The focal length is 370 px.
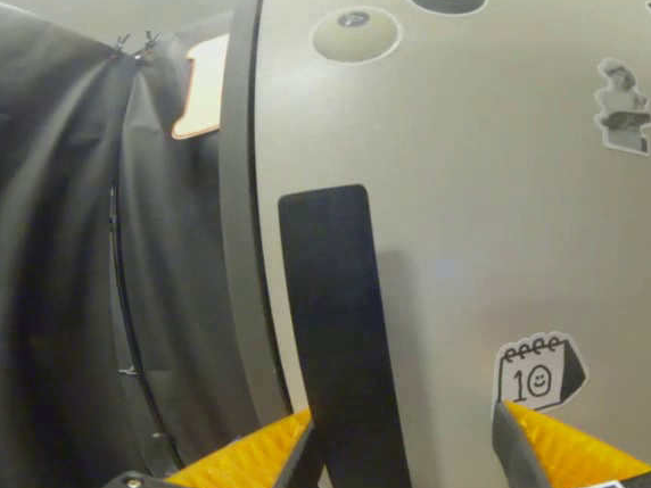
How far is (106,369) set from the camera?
663 mm

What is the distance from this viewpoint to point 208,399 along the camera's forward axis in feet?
2.13

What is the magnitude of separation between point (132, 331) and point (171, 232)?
251 mm

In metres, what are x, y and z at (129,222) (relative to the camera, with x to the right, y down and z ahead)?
(-0.443, -0.060, 0.751)

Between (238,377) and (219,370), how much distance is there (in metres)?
0.04

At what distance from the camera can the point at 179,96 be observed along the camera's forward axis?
815 mm

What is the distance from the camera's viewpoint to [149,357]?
2.248 feet

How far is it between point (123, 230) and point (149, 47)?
2.235ft

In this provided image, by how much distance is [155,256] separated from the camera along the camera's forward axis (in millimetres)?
723

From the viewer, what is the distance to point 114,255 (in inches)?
28.97

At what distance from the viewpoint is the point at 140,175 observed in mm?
776

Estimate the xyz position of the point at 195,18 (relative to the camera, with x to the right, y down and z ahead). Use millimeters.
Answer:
(-453, -785, 897)

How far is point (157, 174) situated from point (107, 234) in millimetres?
190

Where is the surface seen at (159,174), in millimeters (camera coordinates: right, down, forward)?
(-375, -177, 765)

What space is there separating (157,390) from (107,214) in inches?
17.68

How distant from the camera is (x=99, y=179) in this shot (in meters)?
0.76

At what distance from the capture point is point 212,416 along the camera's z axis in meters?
0.64
